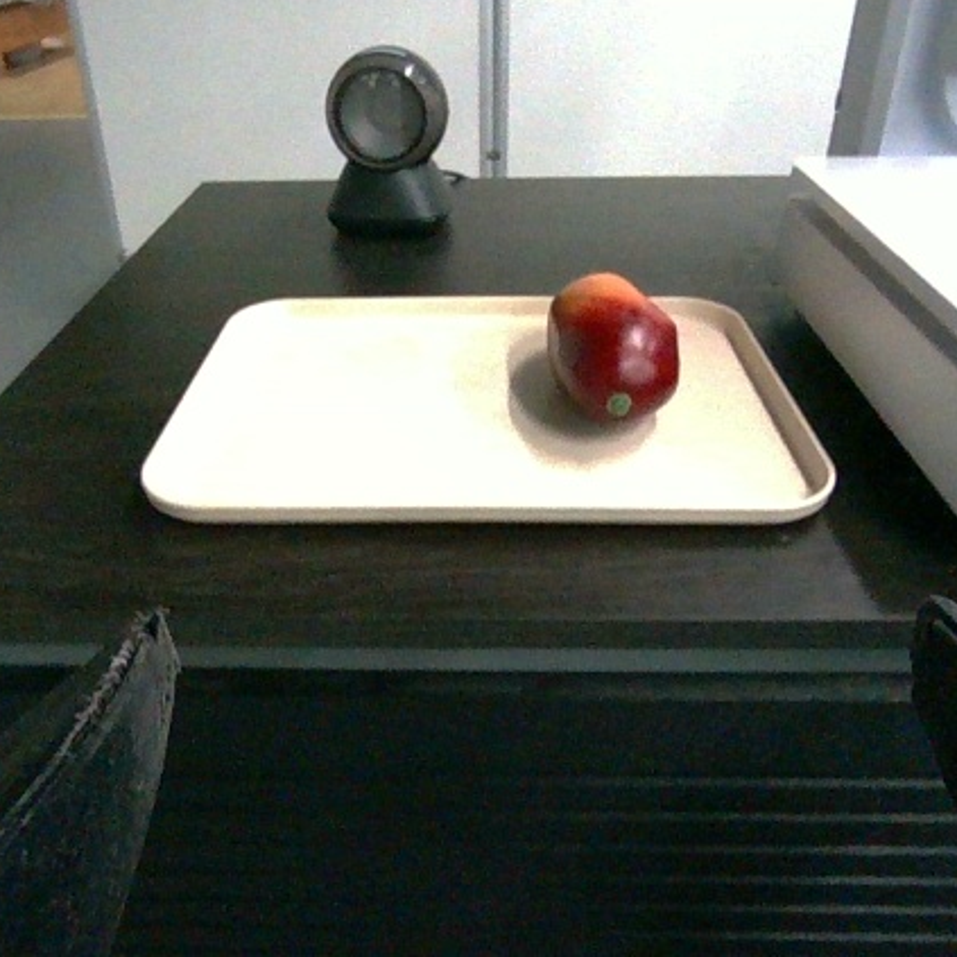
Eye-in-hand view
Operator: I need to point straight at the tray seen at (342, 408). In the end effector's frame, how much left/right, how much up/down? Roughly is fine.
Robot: 7 centimetres to the left; 16 centimetres down.
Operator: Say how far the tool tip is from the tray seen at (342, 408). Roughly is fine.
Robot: Around 38 centimetres.
